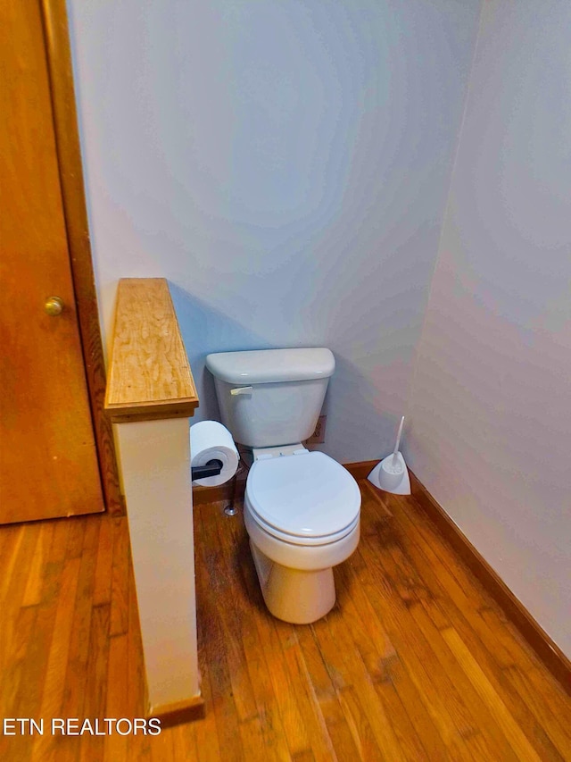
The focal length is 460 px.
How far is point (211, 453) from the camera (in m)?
1.210
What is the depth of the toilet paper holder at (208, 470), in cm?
119.2
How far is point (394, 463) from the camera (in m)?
2.023
